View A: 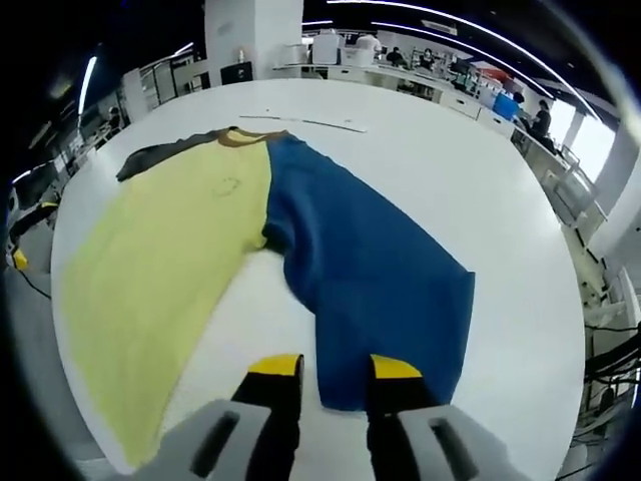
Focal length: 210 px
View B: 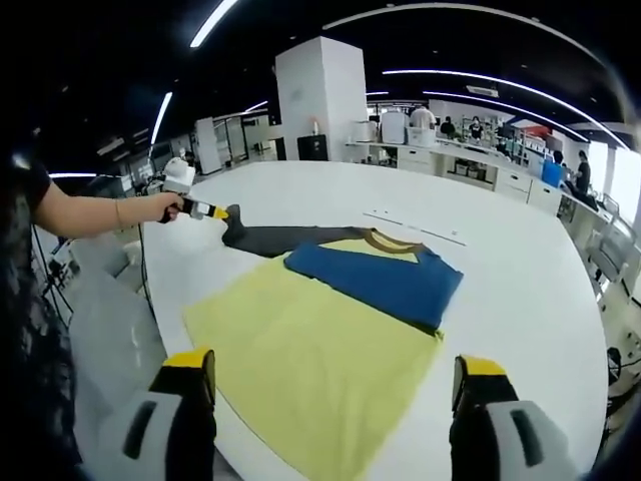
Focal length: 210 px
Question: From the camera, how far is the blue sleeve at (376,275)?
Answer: 359 mm

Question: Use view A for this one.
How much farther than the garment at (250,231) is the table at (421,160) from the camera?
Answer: 98 mm

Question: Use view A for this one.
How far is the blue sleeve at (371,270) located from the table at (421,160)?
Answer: 219 mm

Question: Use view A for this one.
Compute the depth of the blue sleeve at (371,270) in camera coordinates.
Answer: 158 mm

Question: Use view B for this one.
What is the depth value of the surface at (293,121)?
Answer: 2498 mm

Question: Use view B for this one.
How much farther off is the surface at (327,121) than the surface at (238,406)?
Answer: 2062 mm

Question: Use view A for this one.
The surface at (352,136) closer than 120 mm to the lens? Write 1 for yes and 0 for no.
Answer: 0

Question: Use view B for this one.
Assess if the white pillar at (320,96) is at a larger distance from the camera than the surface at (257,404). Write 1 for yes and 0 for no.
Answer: 1

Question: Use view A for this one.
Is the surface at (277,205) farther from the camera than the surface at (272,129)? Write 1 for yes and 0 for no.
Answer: 0

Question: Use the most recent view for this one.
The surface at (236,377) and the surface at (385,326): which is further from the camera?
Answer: the surface at (385,326)

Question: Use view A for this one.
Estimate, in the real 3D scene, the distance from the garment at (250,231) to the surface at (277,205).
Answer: 38 mm

